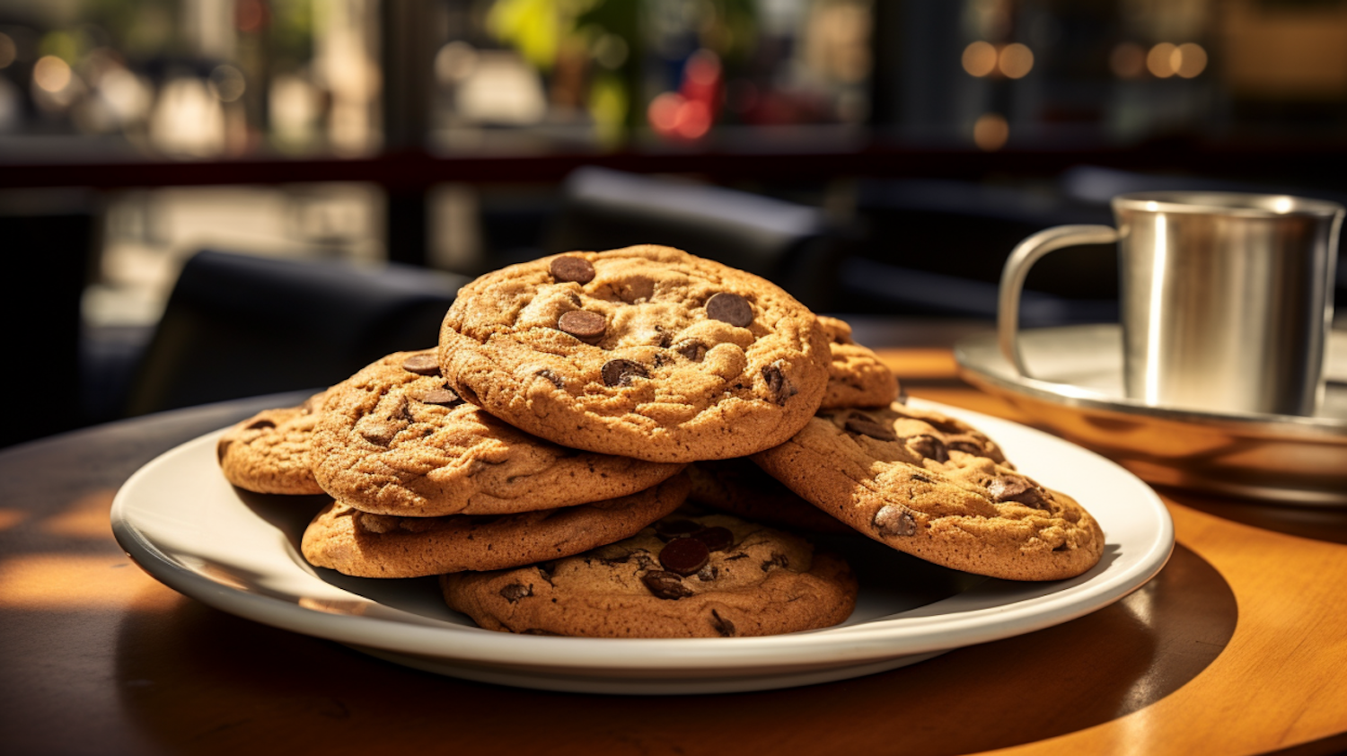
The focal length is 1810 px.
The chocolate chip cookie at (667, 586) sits 441 mm from the camera.
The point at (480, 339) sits 473 mm from the camera.
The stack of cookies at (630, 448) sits 436 mm from the camera.
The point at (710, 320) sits 489 mm from the camera.
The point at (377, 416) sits 466 mm from the camera.
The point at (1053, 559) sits 449 mm from the camera.
